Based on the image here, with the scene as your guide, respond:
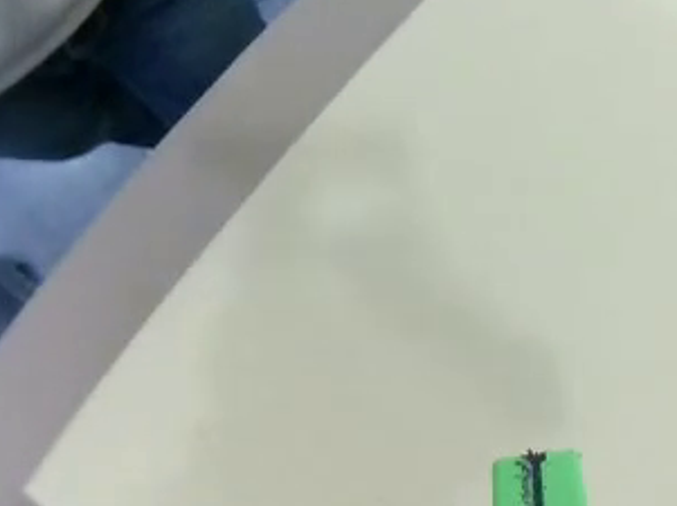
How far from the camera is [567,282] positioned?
28.7 cm

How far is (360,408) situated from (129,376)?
0.275ft

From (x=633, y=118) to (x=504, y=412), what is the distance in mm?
122

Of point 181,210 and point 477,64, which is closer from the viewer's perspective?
point 477,64

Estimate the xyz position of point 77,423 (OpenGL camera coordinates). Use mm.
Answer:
(-96, -61, -283)

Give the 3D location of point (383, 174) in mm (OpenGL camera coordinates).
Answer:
(16, 28, -288)

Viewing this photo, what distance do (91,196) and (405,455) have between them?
1.127 metres

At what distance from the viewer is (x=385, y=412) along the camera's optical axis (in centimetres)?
28.5

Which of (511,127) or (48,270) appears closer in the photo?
(511,127)

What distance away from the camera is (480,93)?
29.0 centimetres

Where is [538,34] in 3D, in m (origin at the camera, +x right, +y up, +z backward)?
(0.073, 0.083, -0.291)

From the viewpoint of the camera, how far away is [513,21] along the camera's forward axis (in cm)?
29.1

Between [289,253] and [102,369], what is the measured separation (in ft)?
0.516

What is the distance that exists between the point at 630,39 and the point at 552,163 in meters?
0.060

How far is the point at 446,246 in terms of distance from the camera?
0.288 m

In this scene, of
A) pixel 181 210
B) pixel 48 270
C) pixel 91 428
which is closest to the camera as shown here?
pixel 91 428

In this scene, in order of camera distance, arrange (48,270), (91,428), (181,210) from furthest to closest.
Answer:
(48,270) > (181,210) > (91,428)

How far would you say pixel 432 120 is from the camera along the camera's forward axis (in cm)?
28.9

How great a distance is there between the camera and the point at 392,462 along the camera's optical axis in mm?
284

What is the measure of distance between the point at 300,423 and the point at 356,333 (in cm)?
3.8

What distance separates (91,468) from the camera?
0.925 ft

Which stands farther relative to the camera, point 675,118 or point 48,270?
point 48,270

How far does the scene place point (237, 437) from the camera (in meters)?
0.283
